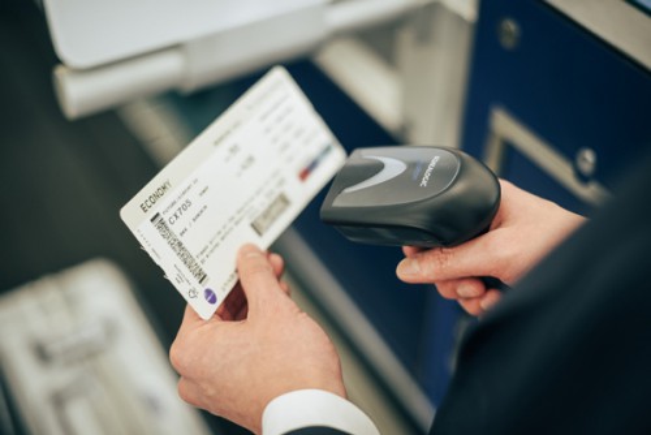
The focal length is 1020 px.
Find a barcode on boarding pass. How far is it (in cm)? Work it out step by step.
Pixel: (179, 248)
Edge pixels: (154, 215), (205, 280)
Size in pixels = √((205 - 154)² + (280 - 215)²) = 83 px
Physical size ≈ 5.0 cm
Depth = focal length × physical size / size in pixels = 1020 × 5.0 / 83 = 61.4 cm
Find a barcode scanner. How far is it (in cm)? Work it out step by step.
Pixel: (413, 198)
Edge pixels: (327, 194), (499, 201)
Size in pixels = √((499 - 327)² + (201 - 194)²) = 172 px
Physical size ≈ 10.5 cm
Depth = focal length × physical size / size in pixels = 1020 × 10.5 / 172 = 62.3 cm
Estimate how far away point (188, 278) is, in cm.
62.8
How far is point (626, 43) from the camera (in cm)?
65.8
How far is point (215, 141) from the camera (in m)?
0.654
